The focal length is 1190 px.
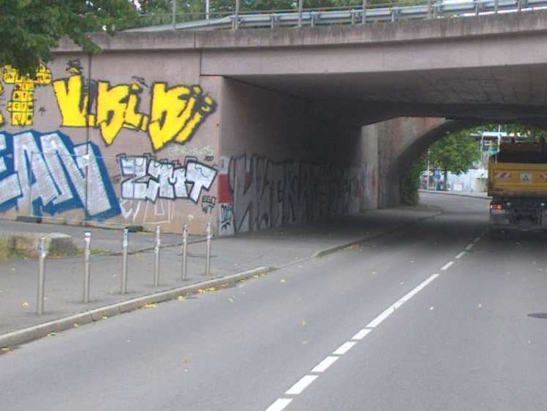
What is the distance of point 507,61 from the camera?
28.8m

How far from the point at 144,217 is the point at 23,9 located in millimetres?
15583

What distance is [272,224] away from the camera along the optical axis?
40938 millimetres

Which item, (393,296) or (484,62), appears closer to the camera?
(393,296)

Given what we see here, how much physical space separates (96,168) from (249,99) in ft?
16.6

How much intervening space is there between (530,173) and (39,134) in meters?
15.5

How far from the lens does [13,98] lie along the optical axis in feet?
122

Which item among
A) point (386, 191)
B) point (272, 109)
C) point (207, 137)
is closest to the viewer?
point (207, 137)

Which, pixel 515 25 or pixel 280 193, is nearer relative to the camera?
pixel 515 25

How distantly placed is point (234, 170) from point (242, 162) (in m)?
1.05

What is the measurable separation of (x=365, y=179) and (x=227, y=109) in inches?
1169

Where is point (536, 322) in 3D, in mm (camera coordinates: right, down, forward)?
(3349, 1424, 14908)

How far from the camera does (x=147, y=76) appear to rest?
35.5m

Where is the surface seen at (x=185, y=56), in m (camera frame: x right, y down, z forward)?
(-2.52, -4.09, 34.93)

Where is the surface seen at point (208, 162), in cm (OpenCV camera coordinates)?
(-183, -118, 3455)

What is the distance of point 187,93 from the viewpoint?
34979 millimetres

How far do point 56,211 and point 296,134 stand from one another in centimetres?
1112

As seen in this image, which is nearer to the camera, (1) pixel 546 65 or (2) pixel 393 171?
(1) pixel 546 65

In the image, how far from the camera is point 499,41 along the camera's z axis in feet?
95.3

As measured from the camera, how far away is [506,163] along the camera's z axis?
126ft

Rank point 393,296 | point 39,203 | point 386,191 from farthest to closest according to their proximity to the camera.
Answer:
point 386,191
point 39,203
point 393,296

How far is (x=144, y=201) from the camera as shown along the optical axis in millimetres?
35602

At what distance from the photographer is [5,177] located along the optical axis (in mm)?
37330
